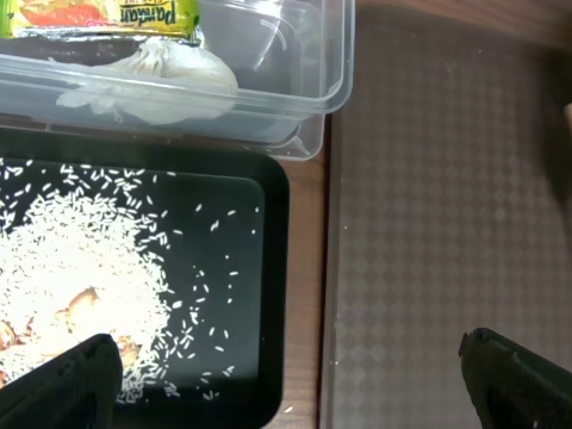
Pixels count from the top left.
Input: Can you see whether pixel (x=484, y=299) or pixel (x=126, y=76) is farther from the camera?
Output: pixel (x=484, y=299)
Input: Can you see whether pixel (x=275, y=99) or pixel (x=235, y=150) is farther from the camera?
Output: pixel (x=235, y=150)
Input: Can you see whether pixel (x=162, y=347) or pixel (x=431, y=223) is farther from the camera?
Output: pixel (x=431, y=223)
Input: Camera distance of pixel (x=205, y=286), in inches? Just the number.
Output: 11.4
